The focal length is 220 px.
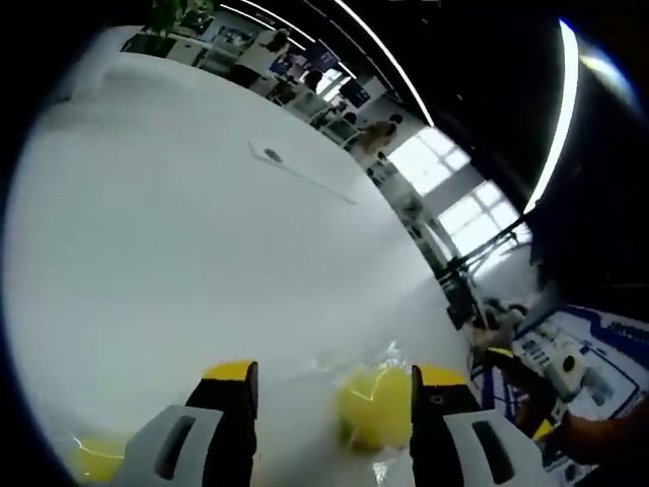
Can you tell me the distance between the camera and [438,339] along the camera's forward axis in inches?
16.83

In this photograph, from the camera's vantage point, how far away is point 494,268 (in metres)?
3.311

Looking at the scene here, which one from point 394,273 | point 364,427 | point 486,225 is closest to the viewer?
point 364,427

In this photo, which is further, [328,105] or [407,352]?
[328,105]

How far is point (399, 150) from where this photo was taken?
4484 mm

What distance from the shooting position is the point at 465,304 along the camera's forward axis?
73.9cm

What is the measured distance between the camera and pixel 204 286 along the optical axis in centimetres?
13.3

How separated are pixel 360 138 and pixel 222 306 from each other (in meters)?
3.551

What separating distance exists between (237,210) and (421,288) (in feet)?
1.571

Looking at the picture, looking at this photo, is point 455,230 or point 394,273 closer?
point 394,273

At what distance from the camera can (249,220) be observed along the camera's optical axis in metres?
0.208

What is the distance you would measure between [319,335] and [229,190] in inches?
7.14

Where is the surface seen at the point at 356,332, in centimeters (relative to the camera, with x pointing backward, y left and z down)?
(-23.1, -2.4, 7.7)

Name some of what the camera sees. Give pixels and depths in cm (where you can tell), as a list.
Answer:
- round yellow block (371, 407): 13.2 cm
- rectangular yellow block (92, 456)

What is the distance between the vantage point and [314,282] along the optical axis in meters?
0.230

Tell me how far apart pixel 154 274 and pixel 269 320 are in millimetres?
95

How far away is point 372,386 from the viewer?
0.149 meters

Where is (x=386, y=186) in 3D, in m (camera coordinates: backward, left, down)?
(-4.304, -1.102, -1.648)
